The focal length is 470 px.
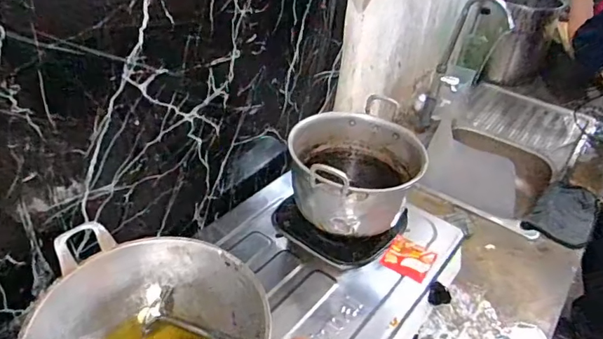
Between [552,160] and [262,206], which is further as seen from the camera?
[552,160]

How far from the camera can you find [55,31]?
532mm

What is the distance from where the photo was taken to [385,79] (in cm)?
109.8

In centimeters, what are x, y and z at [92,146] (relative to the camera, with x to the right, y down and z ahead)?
(-27.8, -3.1, 62.9)

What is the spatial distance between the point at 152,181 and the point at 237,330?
26.8 cm

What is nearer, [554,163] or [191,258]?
[191,258]

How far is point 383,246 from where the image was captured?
0.82 m

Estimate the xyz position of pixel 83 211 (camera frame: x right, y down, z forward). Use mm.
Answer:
(-304, 59, 658)

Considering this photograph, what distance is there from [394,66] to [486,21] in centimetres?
55.1

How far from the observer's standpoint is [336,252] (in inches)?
31.99

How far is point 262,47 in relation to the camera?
81.5 centimetres

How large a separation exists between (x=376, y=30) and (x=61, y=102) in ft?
2.25

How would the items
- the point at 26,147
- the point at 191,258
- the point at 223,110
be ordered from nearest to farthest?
the point at 26,147, the point at 191,258, the point at 223,110

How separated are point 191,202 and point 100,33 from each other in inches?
13.56

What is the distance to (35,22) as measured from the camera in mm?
510

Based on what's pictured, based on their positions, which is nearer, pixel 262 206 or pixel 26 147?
pixel 26 147

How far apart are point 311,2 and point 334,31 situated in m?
0.10

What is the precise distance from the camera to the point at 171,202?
791 millimetres

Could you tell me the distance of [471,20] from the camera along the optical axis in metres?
1.52

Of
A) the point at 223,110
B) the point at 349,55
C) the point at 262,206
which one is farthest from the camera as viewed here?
the point at 349,55

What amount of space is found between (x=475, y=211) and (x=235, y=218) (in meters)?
0.54

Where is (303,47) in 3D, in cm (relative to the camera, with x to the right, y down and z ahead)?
(0.3, -23.3, 90.9)

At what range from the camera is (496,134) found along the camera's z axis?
54.56 inches
